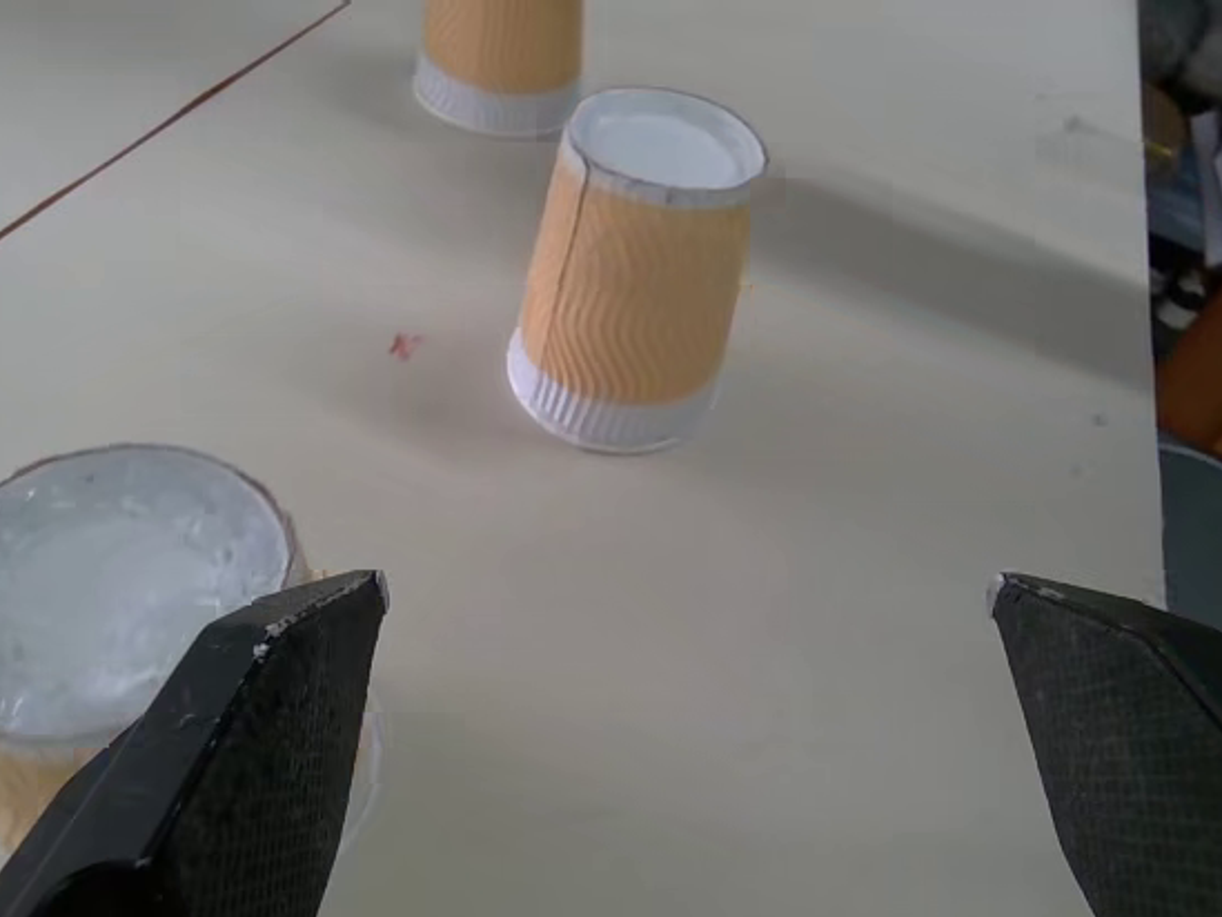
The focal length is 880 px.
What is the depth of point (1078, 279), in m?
0.383
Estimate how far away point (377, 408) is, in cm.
26.9
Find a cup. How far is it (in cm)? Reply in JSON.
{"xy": [644, 234], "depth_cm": 22.3}
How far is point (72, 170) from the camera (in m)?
0.307
